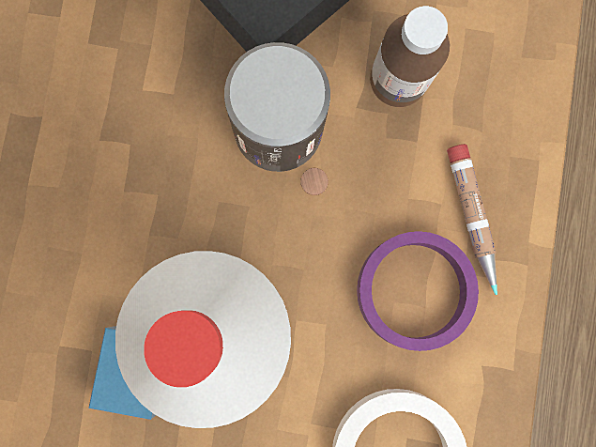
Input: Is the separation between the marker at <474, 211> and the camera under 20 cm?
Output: no
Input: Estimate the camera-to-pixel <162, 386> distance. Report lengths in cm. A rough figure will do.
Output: That's 33 cm.
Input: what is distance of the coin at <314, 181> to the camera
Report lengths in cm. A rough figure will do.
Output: Maybe 61 cm.
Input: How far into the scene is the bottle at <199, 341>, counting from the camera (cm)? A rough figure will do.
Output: 29 cm.
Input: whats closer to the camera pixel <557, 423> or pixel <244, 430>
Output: Closer: pixel <244, 430>
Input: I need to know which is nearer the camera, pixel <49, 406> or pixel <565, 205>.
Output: Pixel <49, 406> sits closer.
